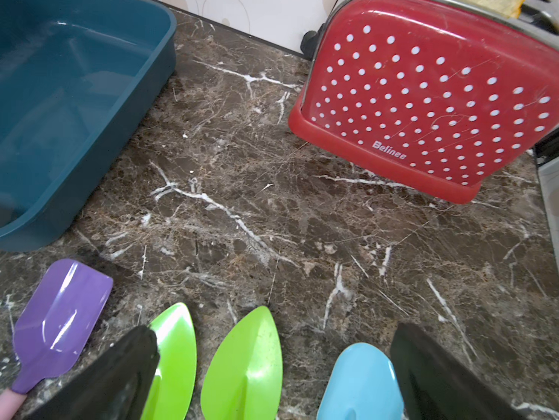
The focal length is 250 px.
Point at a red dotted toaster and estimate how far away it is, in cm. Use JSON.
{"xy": [438, 87], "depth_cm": 24.9}
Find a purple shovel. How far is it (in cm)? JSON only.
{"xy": [56, 322], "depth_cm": 23.5}
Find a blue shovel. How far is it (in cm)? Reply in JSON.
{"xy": [362, 396], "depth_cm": 23.6}
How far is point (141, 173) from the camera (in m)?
0.324
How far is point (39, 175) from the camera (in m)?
0.300
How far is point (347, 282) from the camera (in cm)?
29.7
